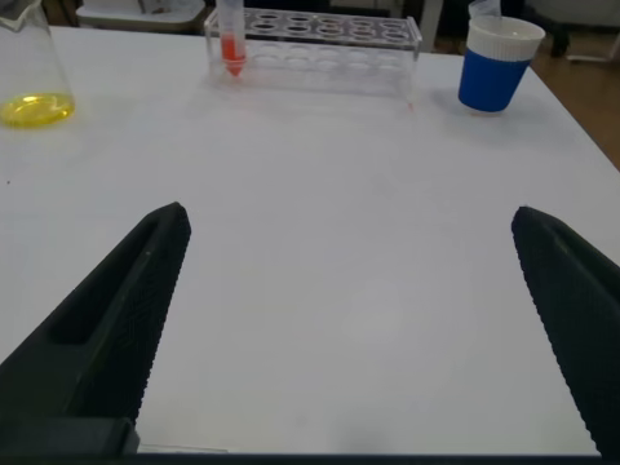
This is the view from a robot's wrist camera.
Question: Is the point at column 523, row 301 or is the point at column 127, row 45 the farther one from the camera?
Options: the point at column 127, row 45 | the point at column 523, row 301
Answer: the point at column 127, row 45

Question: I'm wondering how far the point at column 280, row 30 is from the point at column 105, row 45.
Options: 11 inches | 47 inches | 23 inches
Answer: 11 inches

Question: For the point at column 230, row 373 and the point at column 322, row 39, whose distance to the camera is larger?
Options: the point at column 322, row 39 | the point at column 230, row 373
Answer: the point at column 322, row 39

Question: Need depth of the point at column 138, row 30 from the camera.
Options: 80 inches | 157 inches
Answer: 80 inches

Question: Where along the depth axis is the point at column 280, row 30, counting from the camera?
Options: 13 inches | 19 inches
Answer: 19 inches

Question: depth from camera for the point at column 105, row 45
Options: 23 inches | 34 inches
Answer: 23 inches

